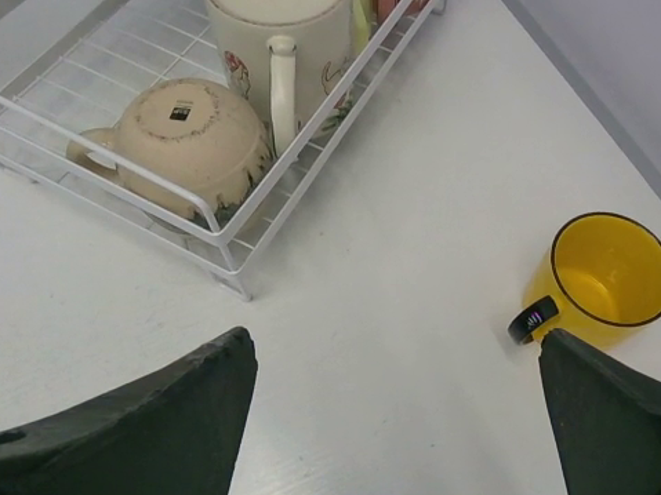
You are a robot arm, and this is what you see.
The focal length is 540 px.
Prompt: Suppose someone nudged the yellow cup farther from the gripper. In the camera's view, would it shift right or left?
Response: Right

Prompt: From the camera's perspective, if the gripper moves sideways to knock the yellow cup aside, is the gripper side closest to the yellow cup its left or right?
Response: Right

